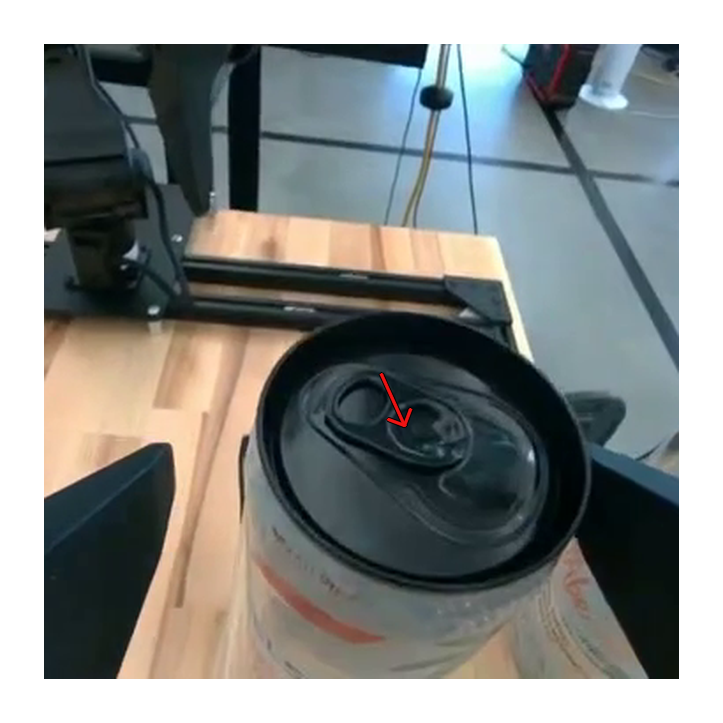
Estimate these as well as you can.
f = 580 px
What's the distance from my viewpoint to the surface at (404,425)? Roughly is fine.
10 cm
